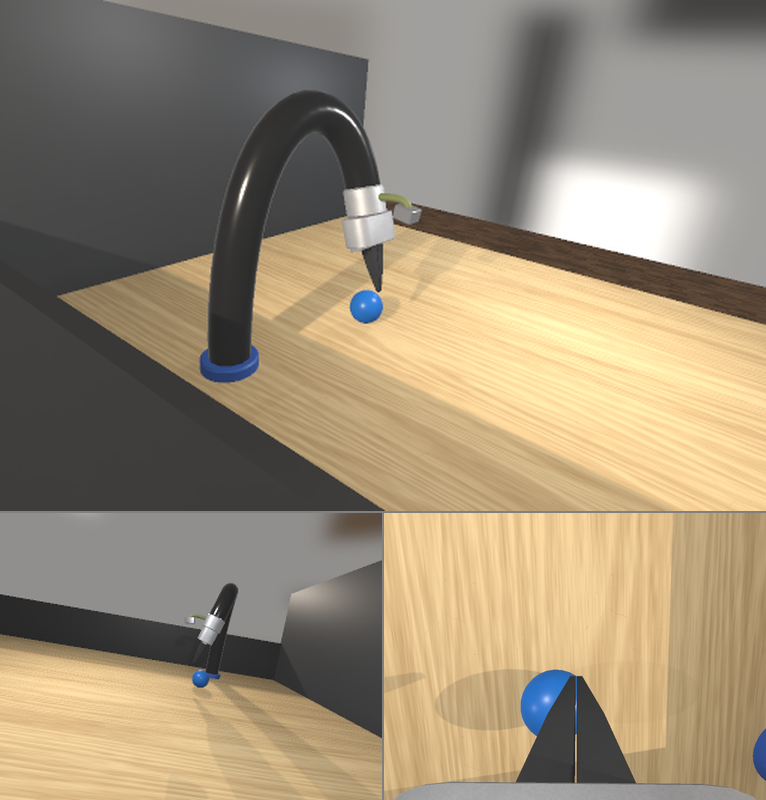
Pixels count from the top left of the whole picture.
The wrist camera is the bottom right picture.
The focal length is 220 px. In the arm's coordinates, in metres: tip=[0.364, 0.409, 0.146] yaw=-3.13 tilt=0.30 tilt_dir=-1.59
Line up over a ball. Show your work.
Ball: at (542, 698)
Going straight down, the gripper lands at: (575, 659)
Gap right in the image ≈ -0.027 m
Gap up in the image ≈ -0.023 m
Image right, in the arm's axes = (cos(yaw), sin(yaw)) = (cos(-3.13), sin(-3.13)) = (-1.000, -0.012)
Image up, in the arm's axes = (-sin(yaw), cos(yaw)) = (0.012, -1.000)
Move = gap right × image right + gap up × image up = -0.027 × (-1.000, -0.012) + (-0.023) × (0.012, -1.000) = (0.027, 0.023) m
New position = tip + move = (0.364, 0.409) + (0.027, 0.023) = (0.391, 0.432) m
Distance to move = √(0.027² + 0.023²) = 0.035 m
Lined up before moving (within 0.02 m)? 0.035 ≥ 0.02, so no
